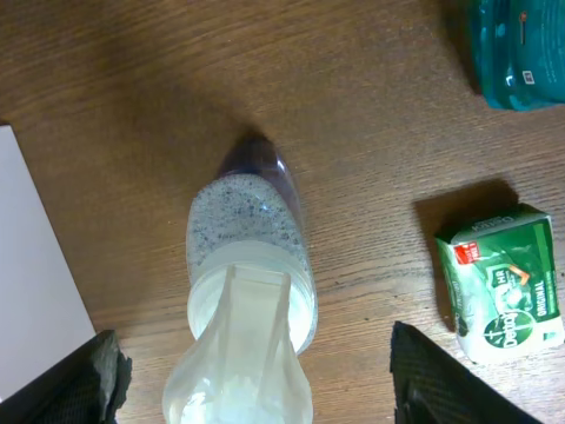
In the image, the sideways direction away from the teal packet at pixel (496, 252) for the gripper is left.
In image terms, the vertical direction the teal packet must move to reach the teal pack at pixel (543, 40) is up.
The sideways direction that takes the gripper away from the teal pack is left.
